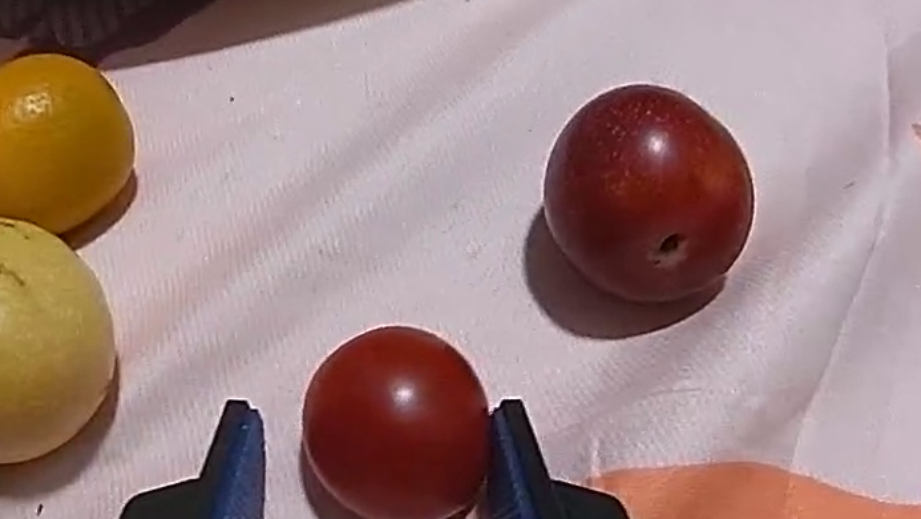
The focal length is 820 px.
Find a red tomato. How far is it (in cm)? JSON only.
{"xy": [398, 414], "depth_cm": 10.9}
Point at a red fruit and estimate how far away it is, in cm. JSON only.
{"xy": [649, 192], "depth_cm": 13.1}
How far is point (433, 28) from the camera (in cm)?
19.7
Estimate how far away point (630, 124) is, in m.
0.135
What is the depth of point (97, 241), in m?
0.160
